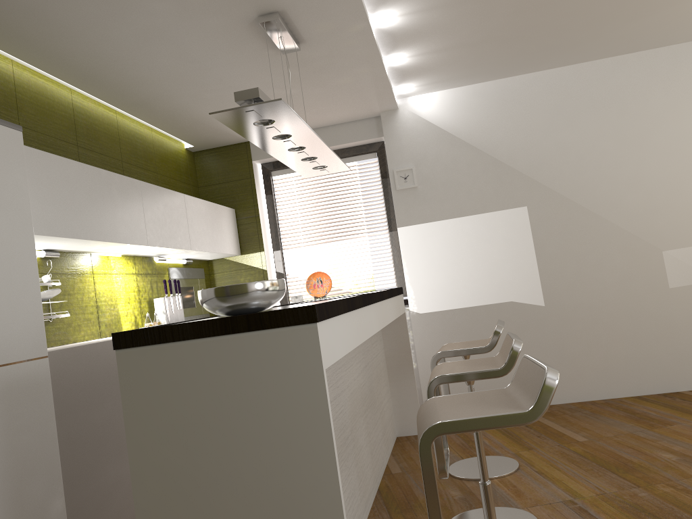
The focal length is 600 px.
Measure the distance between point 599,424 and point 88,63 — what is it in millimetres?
4023

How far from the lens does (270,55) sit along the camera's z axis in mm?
3693

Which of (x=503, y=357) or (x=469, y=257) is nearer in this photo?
(x=503, y=357)

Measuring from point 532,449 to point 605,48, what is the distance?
10.2 feet

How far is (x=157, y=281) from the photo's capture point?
4.61 m

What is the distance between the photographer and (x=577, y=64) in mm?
4959

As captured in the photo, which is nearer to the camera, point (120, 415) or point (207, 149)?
point (120, 415)

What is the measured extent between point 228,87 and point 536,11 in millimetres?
2093

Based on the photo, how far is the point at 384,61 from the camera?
4.29 metres

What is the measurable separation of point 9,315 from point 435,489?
1.80m

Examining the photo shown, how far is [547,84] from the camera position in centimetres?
500

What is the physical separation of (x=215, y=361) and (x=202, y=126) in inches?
137

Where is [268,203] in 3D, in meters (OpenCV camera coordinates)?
(-0.73, -0.53, 5.68)

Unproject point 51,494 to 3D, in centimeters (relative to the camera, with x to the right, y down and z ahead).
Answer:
(-122, 97, 249)

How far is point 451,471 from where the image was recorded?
3570 mm

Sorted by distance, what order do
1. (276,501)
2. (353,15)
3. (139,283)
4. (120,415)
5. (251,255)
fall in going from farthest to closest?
1. (251,255)
2. (139,283)
3. (353,15)
4. (120,415)
5. (276,501)

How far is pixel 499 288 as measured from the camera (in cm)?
502

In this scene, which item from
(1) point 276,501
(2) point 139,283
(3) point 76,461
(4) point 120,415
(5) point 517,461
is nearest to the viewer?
(1) point 276,501

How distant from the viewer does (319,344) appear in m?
1.76

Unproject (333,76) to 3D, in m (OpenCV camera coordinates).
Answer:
(-0.09, -1.29, 4.21)

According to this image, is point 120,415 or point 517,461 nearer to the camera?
point 120,415

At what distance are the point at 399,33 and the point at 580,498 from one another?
114 inches

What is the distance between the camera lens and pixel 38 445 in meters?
2.45
